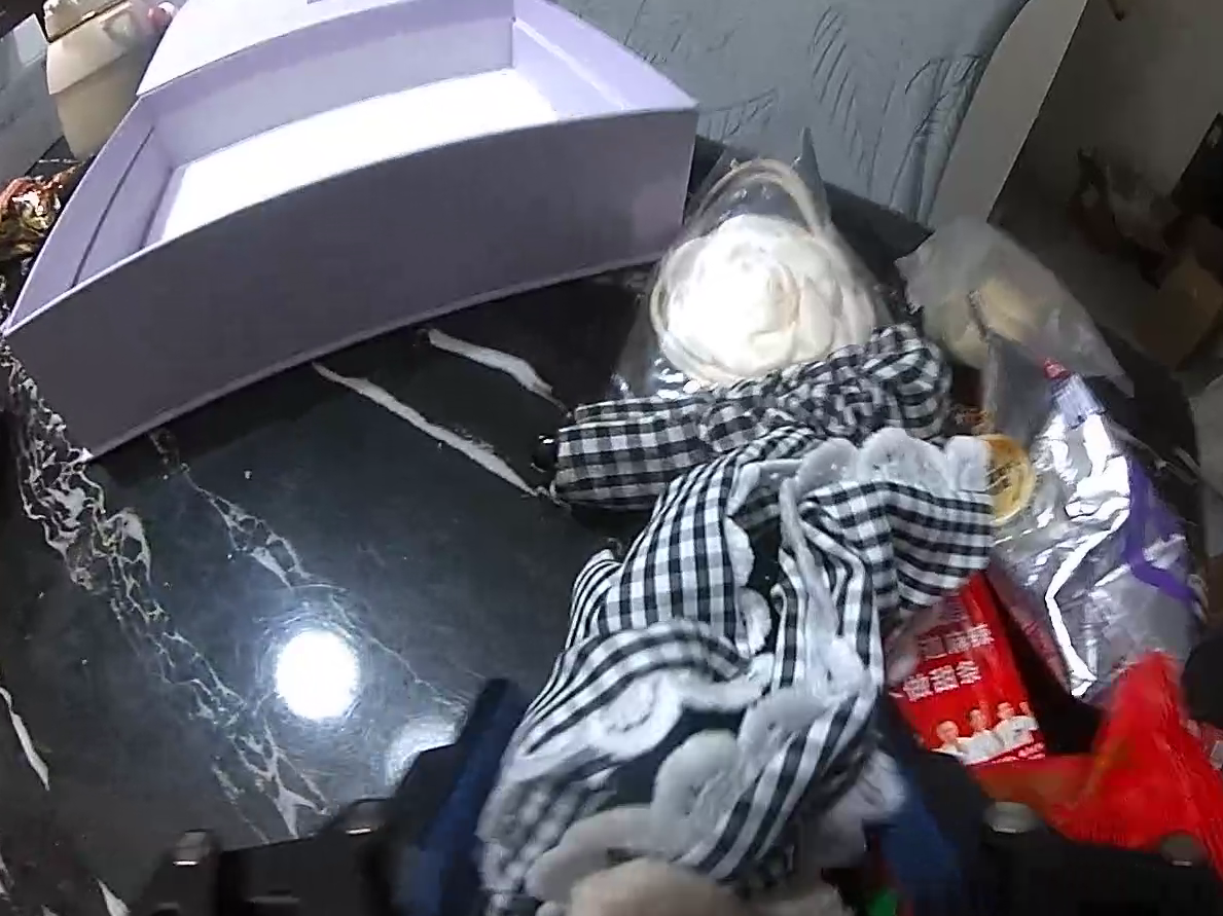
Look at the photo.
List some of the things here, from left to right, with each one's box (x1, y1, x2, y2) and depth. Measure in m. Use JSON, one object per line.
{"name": "clear plastic bag", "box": [614, 135, 887, 397], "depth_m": 0.169}
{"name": "red snack package", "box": [890, 577, 1046, 767], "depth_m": 0.127}
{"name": "white plastic bag", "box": [898, 217, 1130, 392], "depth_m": 0.153}
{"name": "silver plastic bag", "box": [985, 338, 1203, 698], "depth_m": 0.119}

